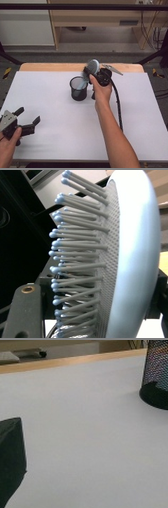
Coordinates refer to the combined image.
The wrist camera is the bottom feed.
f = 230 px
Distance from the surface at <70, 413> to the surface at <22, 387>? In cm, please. Roughly 10.8 centimetres
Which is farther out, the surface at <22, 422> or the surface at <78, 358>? The surface at <78, 358>
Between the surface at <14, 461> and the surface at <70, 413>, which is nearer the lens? The surface at <14, 461>
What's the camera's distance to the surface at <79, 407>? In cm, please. Roughly 31.7 centimetres
